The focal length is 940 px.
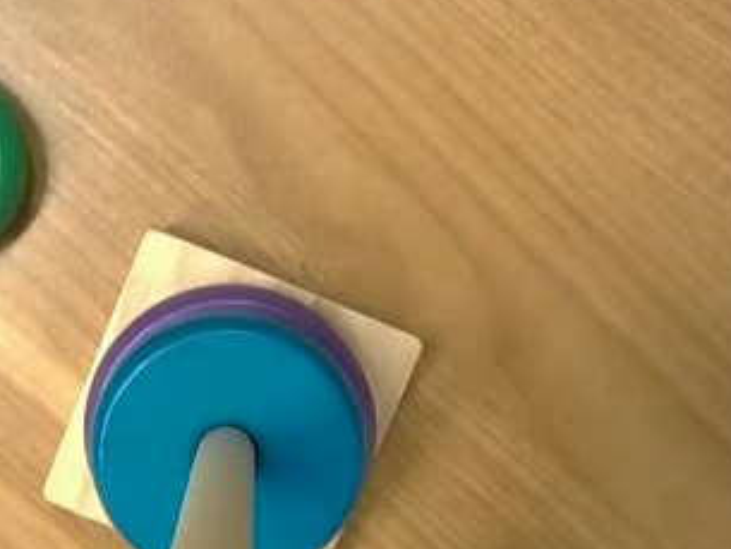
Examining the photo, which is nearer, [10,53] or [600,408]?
[10,53]

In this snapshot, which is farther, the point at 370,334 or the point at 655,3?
the point at 655,3

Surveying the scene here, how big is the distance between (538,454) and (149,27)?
17.3 cm

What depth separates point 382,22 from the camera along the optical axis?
0.908ft

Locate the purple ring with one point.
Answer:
(238, 298)

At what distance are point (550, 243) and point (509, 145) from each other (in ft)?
0.10

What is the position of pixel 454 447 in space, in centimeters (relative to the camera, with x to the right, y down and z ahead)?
(2.6, 5.3, 28.7)

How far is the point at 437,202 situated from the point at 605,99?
0.06 meters

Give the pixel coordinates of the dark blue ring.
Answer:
[293,427]

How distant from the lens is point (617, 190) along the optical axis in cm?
28.8

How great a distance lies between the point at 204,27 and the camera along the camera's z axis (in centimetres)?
27.1

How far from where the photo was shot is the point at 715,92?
290 millimetres

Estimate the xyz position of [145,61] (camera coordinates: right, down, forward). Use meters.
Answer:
(-0.065, -0.062, 0.269)

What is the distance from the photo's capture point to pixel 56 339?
0.27 m

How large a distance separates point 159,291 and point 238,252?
30mm

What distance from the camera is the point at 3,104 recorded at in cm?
25.4

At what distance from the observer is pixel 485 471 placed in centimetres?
28.9

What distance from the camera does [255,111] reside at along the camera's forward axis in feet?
0.90
